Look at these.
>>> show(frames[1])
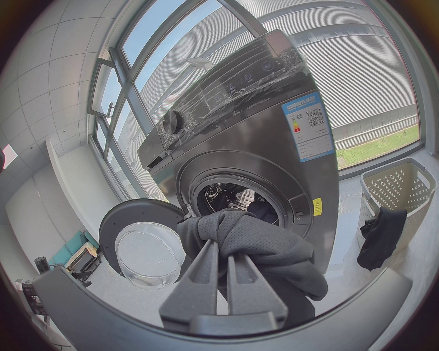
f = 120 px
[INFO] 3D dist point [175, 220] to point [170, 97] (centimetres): 125.4
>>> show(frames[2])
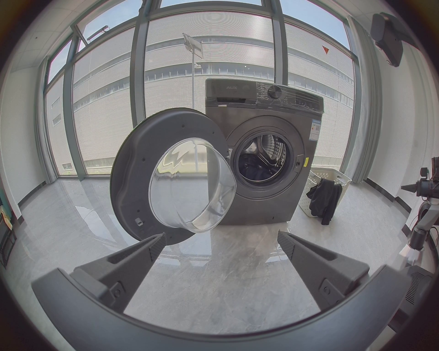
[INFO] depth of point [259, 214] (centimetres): 72.2
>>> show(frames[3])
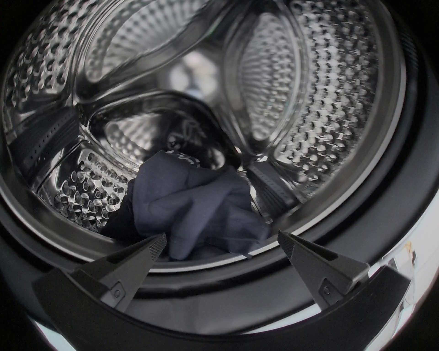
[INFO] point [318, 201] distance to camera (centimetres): 10.7
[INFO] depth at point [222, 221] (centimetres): 11.5
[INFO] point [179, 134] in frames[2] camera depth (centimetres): 28.3
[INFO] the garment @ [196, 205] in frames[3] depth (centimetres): 11.2
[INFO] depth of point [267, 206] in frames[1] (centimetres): 48.9
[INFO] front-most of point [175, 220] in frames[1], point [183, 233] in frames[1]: point [183, 233] in frames[1]
